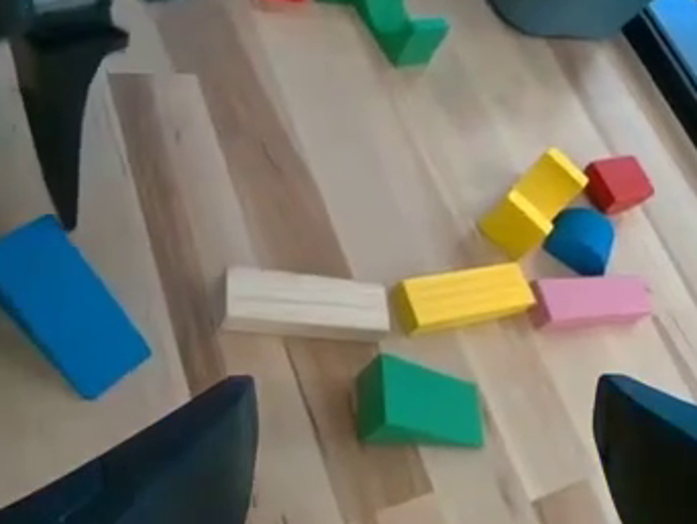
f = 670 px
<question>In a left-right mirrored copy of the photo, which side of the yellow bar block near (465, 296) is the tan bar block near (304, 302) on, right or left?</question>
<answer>right</answer>
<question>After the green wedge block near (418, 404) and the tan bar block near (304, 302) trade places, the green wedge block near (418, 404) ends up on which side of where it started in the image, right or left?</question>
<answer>left</answer>
